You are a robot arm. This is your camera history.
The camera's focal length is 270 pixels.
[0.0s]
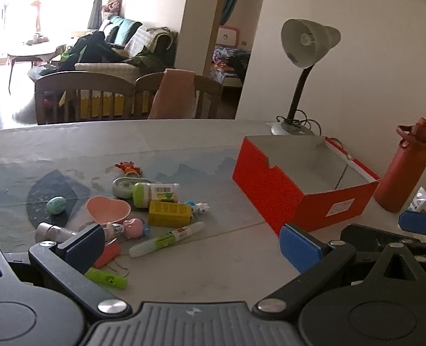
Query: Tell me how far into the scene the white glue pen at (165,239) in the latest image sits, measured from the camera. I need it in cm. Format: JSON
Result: {"result_cm": 40}
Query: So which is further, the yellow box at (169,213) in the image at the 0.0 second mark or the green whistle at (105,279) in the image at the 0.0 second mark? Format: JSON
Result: {"result": "yellow box"}
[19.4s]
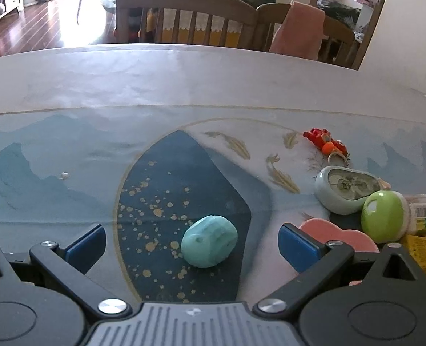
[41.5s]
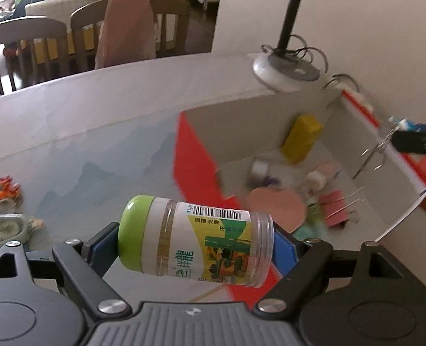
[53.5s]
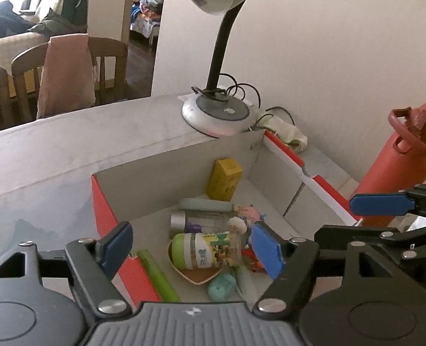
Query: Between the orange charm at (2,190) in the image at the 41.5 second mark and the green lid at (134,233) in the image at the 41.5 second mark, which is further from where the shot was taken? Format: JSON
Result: {"result": "orange charm"}
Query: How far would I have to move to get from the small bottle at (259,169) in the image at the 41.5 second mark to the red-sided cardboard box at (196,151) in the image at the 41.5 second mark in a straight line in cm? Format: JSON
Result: {"result_cm": 11}
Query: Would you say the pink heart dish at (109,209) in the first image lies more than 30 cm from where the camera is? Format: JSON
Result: {"result": true}
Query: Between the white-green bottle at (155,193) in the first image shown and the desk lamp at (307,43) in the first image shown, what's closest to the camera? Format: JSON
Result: {"result": "white-green bottle"}
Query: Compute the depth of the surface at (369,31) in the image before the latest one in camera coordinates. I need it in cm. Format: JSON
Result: {"result_cm": 53}
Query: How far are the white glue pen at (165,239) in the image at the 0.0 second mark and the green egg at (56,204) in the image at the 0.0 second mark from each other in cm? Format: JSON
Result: {"result_cm": 19}
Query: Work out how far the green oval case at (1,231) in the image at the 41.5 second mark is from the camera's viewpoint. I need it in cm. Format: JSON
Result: {"result_cm": 24}
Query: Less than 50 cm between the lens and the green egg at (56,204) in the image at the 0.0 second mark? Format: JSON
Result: {"result": true}
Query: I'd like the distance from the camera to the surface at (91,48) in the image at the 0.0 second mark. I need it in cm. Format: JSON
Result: {"result_cm": 190}
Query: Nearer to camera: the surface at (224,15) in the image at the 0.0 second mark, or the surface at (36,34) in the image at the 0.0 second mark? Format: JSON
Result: {"result": "surface at (36,34) in the image at the 0.0 second mark"}
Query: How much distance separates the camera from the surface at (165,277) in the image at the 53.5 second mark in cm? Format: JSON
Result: {"result_cm": 30}
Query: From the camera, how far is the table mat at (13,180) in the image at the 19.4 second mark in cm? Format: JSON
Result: {"result_cm": 18}
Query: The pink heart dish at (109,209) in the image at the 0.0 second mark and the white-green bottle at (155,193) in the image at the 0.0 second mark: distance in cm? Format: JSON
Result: {"result_cm": 8}
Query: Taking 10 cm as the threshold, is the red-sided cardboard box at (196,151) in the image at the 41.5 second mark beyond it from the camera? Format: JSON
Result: {"result": true}
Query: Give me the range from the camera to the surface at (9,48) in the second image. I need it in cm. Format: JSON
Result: {"result_cm": 195}
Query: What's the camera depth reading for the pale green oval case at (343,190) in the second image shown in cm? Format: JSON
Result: {"result_cm": 22}
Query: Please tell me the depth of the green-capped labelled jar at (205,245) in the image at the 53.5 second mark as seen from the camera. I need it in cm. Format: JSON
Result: {"result_cm": 29}
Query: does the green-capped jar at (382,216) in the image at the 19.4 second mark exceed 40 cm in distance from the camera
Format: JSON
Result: {"result": false}
